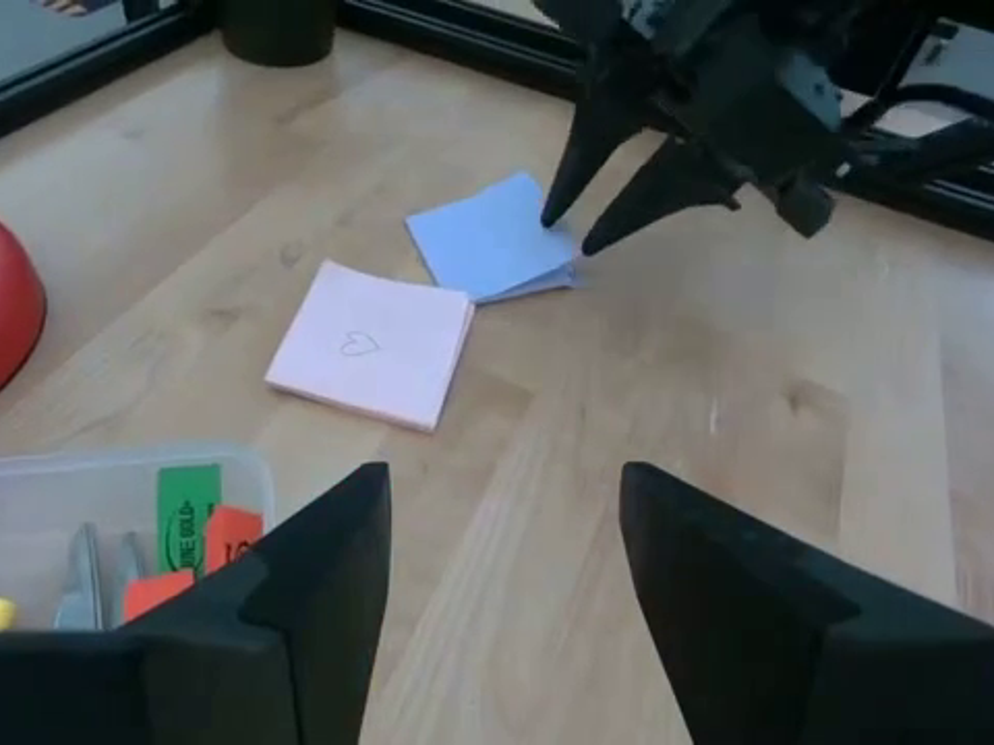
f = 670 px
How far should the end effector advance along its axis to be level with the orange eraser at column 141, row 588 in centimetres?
7.1 centimetres.

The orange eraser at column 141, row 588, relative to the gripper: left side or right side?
Left.

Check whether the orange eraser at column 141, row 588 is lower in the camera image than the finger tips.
Yes.

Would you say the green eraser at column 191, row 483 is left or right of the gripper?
Left.

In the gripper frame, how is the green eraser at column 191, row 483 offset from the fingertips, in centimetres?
Left: 9.7 centimetres; down: 5.4 centimetres; forward: 10.2 centimetres.

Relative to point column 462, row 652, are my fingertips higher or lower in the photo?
Higher.

